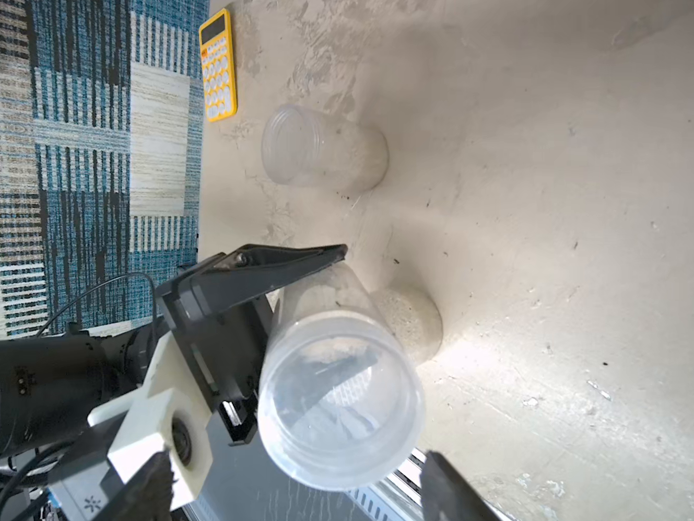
Relative to the yellow calculator, is steering to the left a move toward or away from it? toward
Would it be false to say the yellow calculator is to the left of the translucent lid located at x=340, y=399 from the camera's view? no
A laser rangefinder at the camera fires one pulse that strikes both the translucent lid and the yellow calculator. Does the reflection off the translucent lid come back later? no
Which fits the blank to make this false, closer to or farther from: 'the translucent lid is ___ the camera than the yellow calculator'? farther from
If a loop walks image rows from top to bottom, which of the yellow calculator or the translucent lid does it hit first? the yellow calculator
